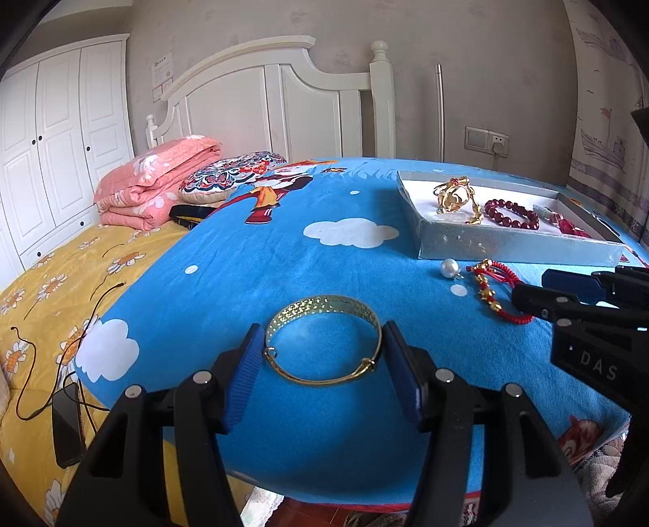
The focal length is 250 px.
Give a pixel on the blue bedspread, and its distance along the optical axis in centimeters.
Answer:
(283, 251), 21.5 centimeters

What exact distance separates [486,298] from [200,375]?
0.552 feet

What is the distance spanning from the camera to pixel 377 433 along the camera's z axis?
86 millimetres

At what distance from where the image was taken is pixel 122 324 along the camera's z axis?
0.145m

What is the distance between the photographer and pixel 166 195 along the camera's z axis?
832 mm

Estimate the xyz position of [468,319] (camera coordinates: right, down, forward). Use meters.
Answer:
(0.088, 0.032, 0.132)

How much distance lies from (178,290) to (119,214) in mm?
1113

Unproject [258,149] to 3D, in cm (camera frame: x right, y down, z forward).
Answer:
(-29.9, -53.5, 102.9)

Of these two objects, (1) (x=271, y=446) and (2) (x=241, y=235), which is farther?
(2) (x=241, y=235)

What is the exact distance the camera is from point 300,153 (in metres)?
0.967

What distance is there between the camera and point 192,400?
61mm

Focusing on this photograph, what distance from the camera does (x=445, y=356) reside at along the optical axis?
113 millimetres

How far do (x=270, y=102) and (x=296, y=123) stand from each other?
164 mm

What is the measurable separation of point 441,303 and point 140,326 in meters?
0.211

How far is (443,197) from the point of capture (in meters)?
0.234

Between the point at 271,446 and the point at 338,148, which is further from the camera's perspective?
the point at 338,148

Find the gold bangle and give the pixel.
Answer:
(324, 345)

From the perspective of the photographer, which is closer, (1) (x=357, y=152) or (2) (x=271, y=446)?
(2) (x=271, y=446)

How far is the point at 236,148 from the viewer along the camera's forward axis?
1067mm
